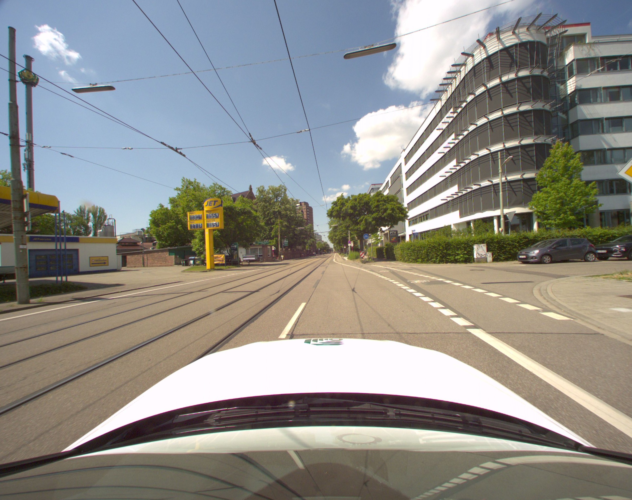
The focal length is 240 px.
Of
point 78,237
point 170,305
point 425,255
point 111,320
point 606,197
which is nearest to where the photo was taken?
point 111,320

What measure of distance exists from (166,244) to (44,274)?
2714 centimetres

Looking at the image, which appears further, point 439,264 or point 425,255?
point 425,255

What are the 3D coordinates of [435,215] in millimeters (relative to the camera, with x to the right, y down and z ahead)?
(16990, -4790, 34969)

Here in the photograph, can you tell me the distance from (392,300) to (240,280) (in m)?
11.2

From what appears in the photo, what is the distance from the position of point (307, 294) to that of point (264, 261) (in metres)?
40.2

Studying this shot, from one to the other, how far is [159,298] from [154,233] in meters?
41.0

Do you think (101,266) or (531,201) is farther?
(101,266)

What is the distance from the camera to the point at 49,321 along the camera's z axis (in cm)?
654

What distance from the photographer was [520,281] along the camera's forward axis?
888cm

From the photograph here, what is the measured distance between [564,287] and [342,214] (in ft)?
81.5

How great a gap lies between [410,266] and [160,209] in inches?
1819

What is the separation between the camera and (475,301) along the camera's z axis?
624cm

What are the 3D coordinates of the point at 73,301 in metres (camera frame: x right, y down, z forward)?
(-10.95, 2.30, 10.47)

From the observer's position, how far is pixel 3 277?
54.9 feet

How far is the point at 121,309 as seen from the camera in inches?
300

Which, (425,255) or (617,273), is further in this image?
(425,255)

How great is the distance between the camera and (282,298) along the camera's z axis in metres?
8.03

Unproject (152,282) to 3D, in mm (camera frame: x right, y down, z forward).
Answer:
(-12308, 2424, 17328)

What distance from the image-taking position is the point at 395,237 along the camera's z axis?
2133 inches

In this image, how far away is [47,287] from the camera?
471 inches

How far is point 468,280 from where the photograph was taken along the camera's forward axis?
9.79 m

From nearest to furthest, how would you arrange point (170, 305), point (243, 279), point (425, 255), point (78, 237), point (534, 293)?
1. point (534, 293)
2. point (170, 305)
3. point (243, 279)
4. point (425, 255)
5. point (78, 237)
